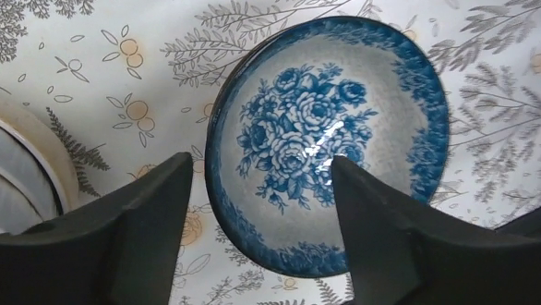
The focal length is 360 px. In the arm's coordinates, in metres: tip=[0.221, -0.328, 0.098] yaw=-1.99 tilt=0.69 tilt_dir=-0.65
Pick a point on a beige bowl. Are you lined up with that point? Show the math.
Beige bowl: pixel (7, 115)
Going straight down, the gripper lands at: (247, 139)
Offset right in the image ≈ -0.105 m
Offset up in the image ≈ 0.017 m
Image right, in the arm's axes = (cos(yaw), sin(yaw)) = (cos(-1.99), sin(-1.99)) = (-0.407, -0.913)
Image up, in the arm's axes = (-sin(yaw), cos(yaw)) = (0.913, -0.407)
Move = offset right × image right + offset up × image up = -0.105 × (-0.407, -0.913) + 0.017 × (0.913, -0.407) = (0.058, 0.089) m
Goal = tip + move = (0.221, -0.328) + (0.058, 0.089) = (0.279, -0.239) m
Distance to move = √(0.058² + 0.089²) = 0.106 m
Lined up (within 0.02 m)? 0.106 ≥ 0.02, so no
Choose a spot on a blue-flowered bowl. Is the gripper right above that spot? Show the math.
Blue-flowered bowl: pixel (333, 86)
Going straight down, the gripper lands at: (247, 139)
Offset right in the image ≈ 0.049 m
Offset up in the image ≈ 0.025 m
Image right, in the arm's axes = (cos(yaw), sin(yaw)) = (cos(-1.99), sin(-1.99)) = (-0.407, -0.913)
Image up, in the arm's axes = (-sin(yaw), cos(yaw)) = (0.913, -0.407)
Move = offset right × image right + offset up × image up = 0.049 × (-0.407, -0.913) + 0.025 × (0.913, -0.407) = (0.003, -0.055) m
Goal = tip + move = (0.221, -0.328) + (0.003, -0.055) = (0.224, -0.383) m
Distance to move = √(0.003² + (-0.055)²) = 0.055 m
Lined up (within 0.02 m)? 0.055 ≥ 0.02, so no
